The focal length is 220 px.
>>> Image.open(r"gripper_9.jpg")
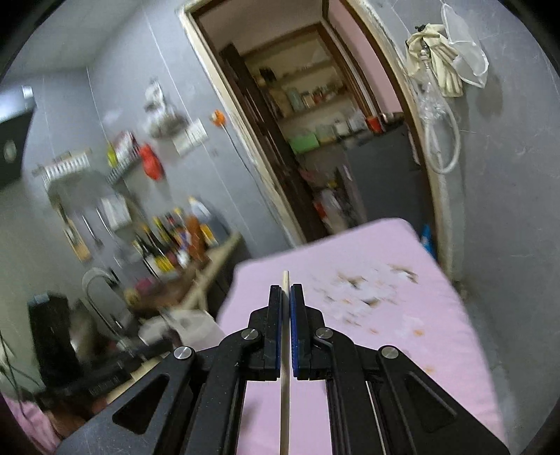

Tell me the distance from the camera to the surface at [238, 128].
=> The surface at [238, 128] sits about 79.3 cm away.
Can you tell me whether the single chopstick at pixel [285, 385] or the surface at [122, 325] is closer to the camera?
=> The single chopstick at pixel [285, 385], I think.
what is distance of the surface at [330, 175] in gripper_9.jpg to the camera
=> I'd say 193.6 cm.
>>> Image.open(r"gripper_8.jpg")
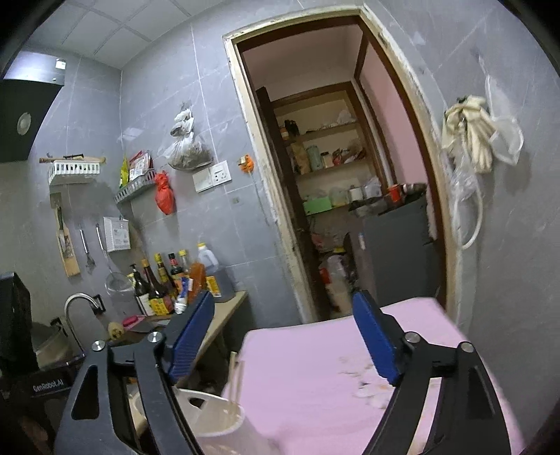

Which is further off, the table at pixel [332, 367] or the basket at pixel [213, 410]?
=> The table, by depth.
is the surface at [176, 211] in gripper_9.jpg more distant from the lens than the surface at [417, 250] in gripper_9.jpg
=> yes
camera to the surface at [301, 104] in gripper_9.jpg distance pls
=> The surface at [301, 104] in gripper_9.jpg sits about 178.2 cm away.
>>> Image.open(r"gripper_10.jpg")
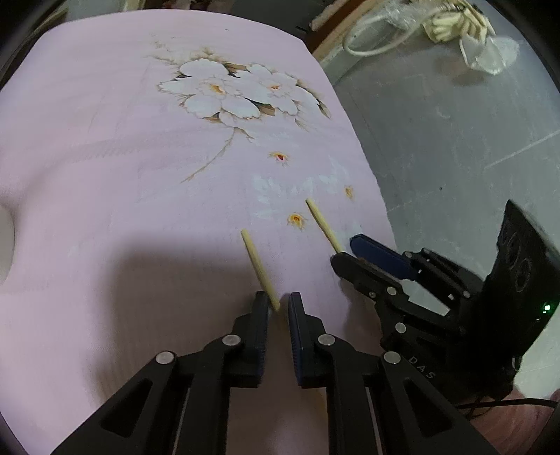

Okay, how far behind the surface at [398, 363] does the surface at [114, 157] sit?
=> Roughly 3.7 cm farther from the camera.
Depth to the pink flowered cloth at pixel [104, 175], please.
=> It's 9.3 cm away.
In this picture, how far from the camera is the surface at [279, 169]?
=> I'd estimate 15.3 cm.
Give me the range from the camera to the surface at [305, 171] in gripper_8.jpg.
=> Close to 200.3 cm.
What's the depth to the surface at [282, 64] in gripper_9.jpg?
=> Depth: 164.7 cm.
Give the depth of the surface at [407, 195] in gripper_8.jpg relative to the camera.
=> Depth: 116.9 cm.
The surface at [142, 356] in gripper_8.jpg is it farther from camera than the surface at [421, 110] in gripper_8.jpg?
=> no
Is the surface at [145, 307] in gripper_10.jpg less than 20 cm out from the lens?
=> yes
